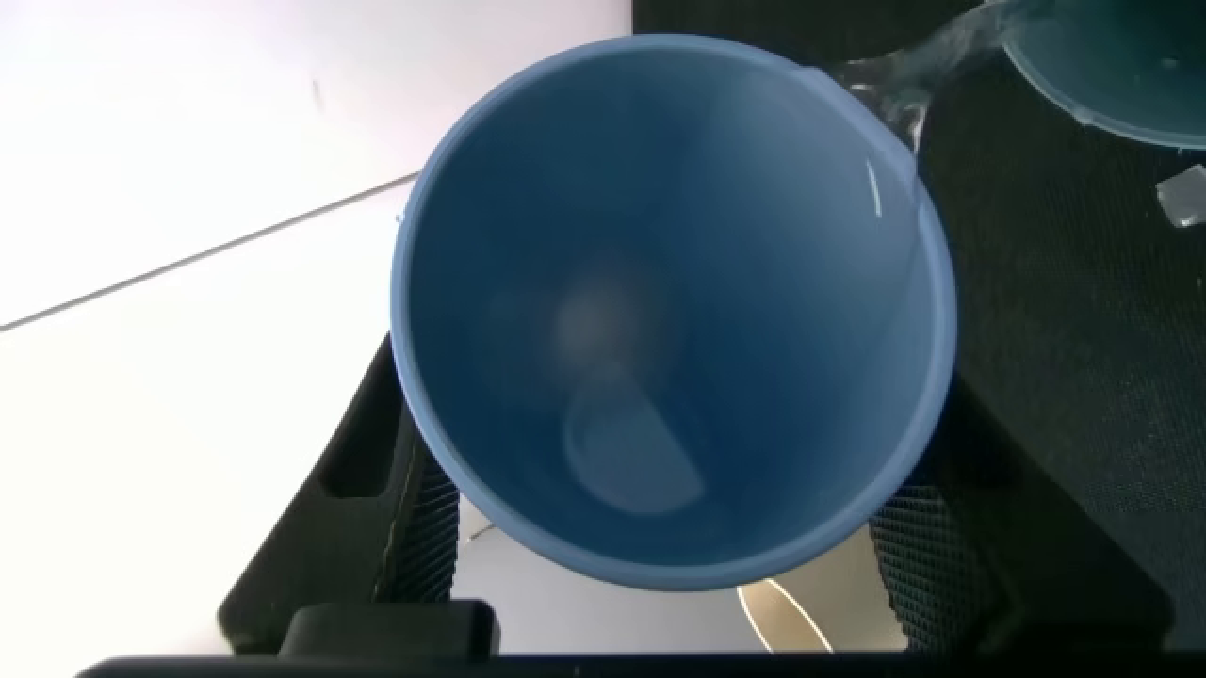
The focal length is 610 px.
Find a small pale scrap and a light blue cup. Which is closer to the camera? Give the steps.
Small pale scrap: at (1178, 191), depth ≈ 17.3 cm
Light blue cup: at (671, 319), depth ≈ 13.1 cm
Comparison: 13.1 < 17.3
Closer to the camera: light blue cup
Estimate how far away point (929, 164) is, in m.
0.23
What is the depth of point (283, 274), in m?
0.41
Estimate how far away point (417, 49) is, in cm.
36.2
